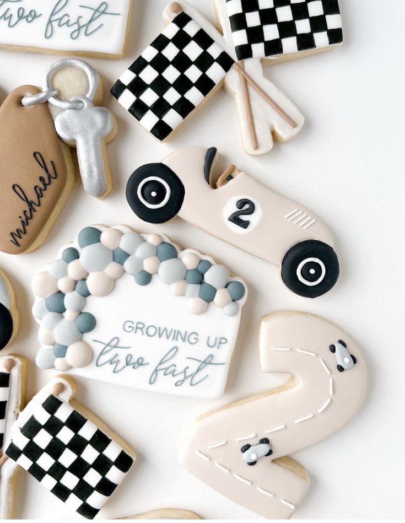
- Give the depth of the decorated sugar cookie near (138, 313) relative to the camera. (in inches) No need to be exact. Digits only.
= 12
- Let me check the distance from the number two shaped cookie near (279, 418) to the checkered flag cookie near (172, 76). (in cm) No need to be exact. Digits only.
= 16
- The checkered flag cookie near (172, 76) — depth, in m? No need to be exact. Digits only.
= 0.31
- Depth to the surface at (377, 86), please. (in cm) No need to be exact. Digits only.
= 32
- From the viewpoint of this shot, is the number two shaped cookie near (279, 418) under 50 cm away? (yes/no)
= yes
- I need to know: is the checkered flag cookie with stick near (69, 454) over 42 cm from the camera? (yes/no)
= no
